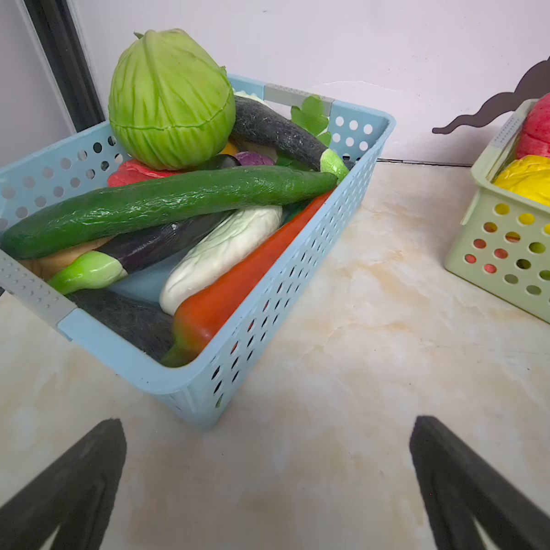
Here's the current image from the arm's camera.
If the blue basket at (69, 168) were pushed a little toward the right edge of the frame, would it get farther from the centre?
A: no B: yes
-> A
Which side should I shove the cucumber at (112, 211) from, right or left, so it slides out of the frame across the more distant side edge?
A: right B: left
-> B
